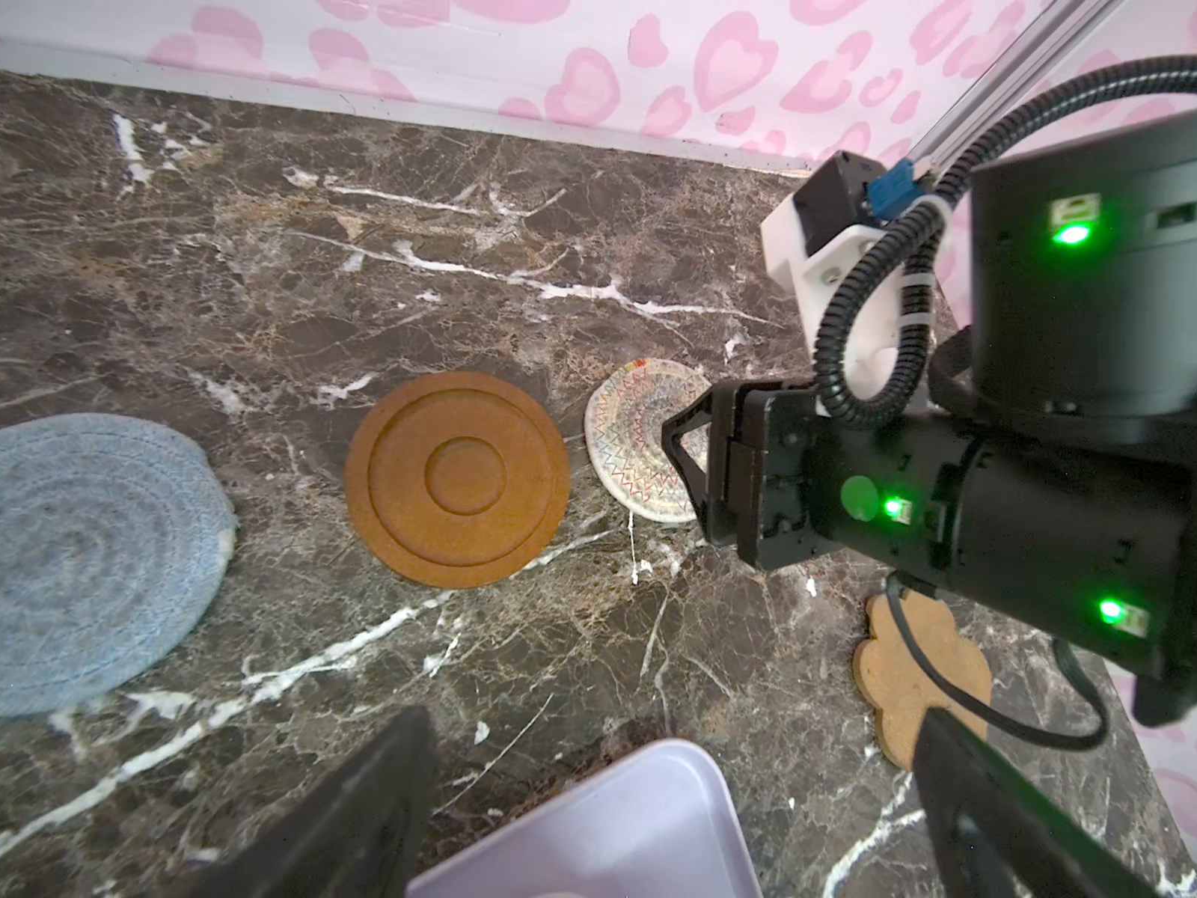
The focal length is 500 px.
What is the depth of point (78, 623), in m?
0.191
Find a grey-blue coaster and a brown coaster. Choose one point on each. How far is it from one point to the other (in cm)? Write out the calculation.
Grey-blue coaster: pixel (103, 518), depth ≈ 20.4 cm
Brown coaster: pixel (458, 465), depth ≈ 26.6 cm
Gap in the image plane ≈ 11.9 cm
Depth gap = 26.6 - 20.4 = 6.2 cm
Total distance = √(gap in the image plane² + depth gap²) = √(11.9² + 6.2²) = 13.4 cm
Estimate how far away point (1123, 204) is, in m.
0.093
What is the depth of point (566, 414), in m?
0.309
